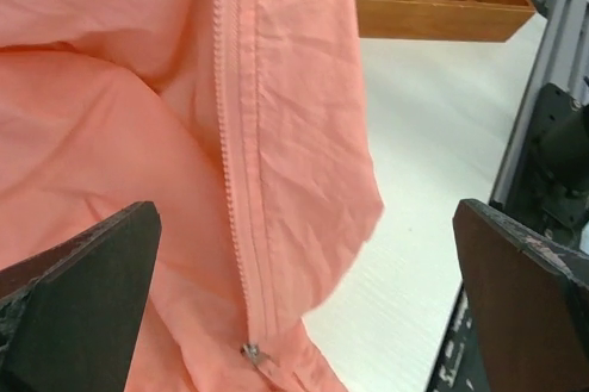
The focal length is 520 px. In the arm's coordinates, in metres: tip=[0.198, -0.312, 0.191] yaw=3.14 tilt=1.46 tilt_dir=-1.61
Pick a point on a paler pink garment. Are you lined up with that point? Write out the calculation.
Paler pink garment: at (79, 56)
Spot straight below the gripper: (211, 333)
Gap right in the image ≈ -0.087 m
Gap up in the image ≈ 0.104 m
Image right, in the arm's axes = (cos(yaw), sin(yaw)) = (cos(3.14), sin(3.14)) = (-1.000, 0.002)
Image up, in the arm's axes = (-sin(yaw), cos(yaw)) = (-0.002, -1.000)
Move = gap right × image right + gap up × image up = -0.087 × (-1.000, 0.002) + 0.104 × (-0.002, -1.000) = (0.087, -0.104) m
New position = tip + move = (0.198, -0.312) + (0.087, -0.104) = (0.285, -0.416) m
Distance to move = √(0.087² + (-0.104)²) = 0.136 m
Lined up (within 0.02 m)? 0.136 ≥ 0.02, so no
